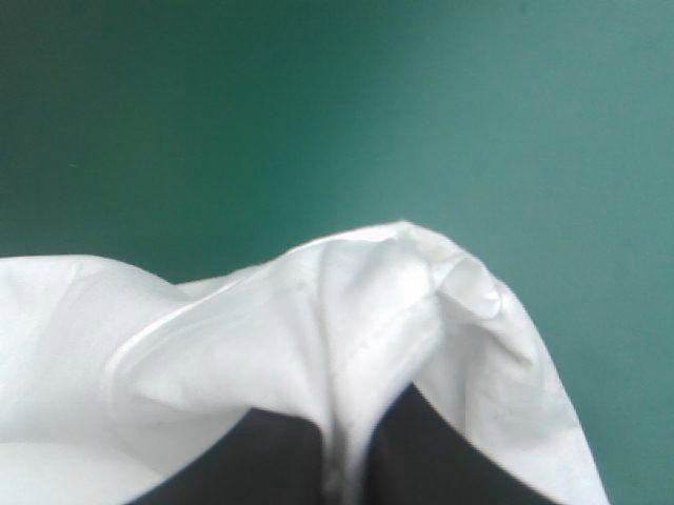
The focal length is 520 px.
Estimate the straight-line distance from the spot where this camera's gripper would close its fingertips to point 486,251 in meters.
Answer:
0.105

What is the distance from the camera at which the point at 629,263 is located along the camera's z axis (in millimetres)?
193

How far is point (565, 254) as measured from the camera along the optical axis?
0.199 meters

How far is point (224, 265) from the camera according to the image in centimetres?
23.5

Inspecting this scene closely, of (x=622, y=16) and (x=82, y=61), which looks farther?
(x=82, y=61)

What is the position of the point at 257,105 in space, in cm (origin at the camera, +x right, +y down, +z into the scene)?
(-3.8, -5.9, 25.2)

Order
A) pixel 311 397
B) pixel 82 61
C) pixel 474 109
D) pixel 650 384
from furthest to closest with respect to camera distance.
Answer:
pixel 82 61
pixel 474 109
pixel 650 384
pixel 311 397

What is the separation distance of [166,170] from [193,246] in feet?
0.140

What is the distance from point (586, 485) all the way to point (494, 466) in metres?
0.136

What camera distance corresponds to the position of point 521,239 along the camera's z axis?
0.205 metres

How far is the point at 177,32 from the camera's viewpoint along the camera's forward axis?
277 mm

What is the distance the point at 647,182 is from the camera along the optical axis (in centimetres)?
19.8

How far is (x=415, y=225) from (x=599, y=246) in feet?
0.227

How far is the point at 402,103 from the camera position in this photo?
232 millimetres

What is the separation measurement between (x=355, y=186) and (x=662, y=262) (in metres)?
0.120

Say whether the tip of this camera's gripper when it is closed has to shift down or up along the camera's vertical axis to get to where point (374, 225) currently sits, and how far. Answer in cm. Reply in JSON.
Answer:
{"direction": "up", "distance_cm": 3.3}

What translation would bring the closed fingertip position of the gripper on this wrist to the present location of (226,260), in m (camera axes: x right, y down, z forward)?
(-0.051, -0.018, 0.113)

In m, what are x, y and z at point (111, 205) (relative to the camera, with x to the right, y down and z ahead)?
(-0.111, -0.011, 0.259)

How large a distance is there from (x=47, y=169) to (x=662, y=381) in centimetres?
29.1

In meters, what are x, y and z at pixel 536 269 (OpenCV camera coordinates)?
(0.077, 0.016, 0.200)

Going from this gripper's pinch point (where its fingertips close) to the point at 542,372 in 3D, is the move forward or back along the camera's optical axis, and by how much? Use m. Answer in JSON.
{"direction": "forward", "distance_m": 0.065}

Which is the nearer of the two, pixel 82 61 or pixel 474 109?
pixel 474 109

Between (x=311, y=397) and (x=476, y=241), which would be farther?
(x=476, y=241)

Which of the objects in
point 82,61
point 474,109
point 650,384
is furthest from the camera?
point 82,61

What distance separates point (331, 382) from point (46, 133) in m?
0.256

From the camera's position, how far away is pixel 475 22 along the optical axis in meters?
0.233

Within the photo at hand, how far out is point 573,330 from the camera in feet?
0.630
